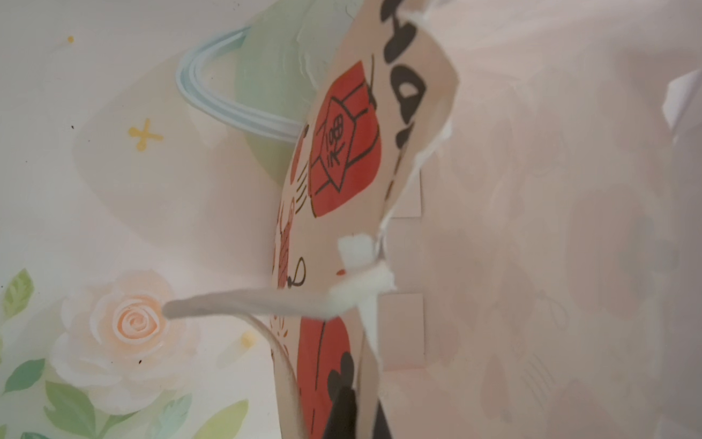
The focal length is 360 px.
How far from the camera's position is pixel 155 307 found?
282 mm

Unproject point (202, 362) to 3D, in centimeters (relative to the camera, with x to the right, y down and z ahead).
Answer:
(-11.6, 10.4, 29.1)

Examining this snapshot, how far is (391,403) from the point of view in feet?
0.74

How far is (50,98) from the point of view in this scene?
264mm

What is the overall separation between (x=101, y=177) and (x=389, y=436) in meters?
0.28

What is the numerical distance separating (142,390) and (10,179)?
0.558ft

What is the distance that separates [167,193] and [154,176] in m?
0.02

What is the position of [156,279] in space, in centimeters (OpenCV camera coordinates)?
(-14.9, 4.2, 28.2)

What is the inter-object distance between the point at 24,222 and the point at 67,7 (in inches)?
5.95

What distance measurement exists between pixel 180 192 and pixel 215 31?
4.93 inches

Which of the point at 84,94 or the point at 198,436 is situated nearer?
the point at 84,94

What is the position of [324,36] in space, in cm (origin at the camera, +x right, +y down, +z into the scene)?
(-2.3, -15.1, 31.1)

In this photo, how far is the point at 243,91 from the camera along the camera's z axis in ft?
0.97

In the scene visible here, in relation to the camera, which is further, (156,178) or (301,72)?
(301,72)

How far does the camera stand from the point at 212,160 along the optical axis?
0.955 feet

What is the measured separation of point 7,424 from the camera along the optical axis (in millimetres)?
260

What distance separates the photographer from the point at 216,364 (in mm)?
293

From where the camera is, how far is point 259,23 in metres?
0.30

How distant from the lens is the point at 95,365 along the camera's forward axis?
0.27 metres

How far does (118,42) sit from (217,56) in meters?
0.07

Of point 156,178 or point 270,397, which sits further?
point 270,397
